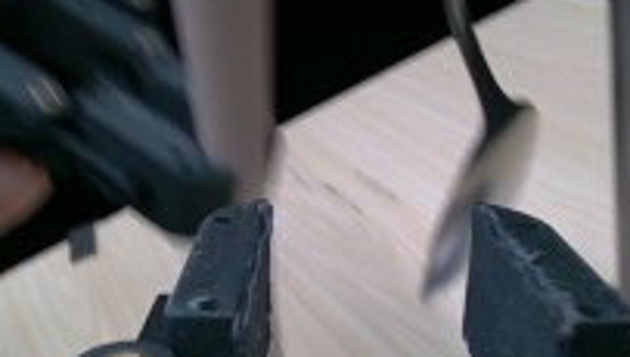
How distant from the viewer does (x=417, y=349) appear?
0.352 metres

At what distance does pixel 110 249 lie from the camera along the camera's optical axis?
0.502 metres

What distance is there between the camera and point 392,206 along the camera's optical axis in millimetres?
458

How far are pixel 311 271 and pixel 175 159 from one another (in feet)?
0.941

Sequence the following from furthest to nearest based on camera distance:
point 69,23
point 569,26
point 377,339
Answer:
point 569,26, point 377,339, point 69,23

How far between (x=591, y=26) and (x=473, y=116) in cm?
16.0

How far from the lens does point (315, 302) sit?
1.318 feet

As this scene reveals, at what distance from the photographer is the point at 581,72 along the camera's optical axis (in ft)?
1.753

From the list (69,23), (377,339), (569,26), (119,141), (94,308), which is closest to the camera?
(119,141)

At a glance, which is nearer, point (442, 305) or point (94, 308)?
point (442, 305)

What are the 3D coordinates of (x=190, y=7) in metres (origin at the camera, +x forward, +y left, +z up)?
(0.131, 0.024, 0.033)

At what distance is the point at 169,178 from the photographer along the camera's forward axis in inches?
5.76

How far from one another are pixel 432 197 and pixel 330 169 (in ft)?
0.303

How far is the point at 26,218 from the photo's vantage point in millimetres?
1186

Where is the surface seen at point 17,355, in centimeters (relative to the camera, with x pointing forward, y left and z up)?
(43.3, 19.5, -11.6)

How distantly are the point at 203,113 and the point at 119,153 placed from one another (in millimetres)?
22

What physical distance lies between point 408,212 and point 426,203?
0.014 metres

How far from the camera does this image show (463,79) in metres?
0.576

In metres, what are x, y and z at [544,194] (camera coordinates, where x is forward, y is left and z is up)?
(0.429, -0.145, -0.010)

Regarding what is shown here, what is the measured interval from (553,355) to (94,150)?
0.377 feet

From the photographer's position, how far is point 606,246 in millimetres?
378

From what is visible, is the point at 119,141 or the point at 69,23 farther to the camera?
the point at 69,23

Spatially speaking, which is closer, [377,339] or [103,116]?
[103,116]
